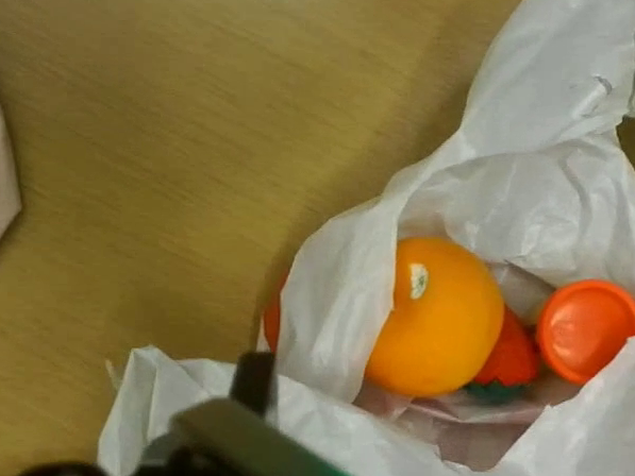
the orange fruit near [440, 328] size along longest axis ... 7 cm
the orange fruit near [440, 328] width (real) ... 5 cm
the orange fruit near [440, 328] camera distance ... 34 cm
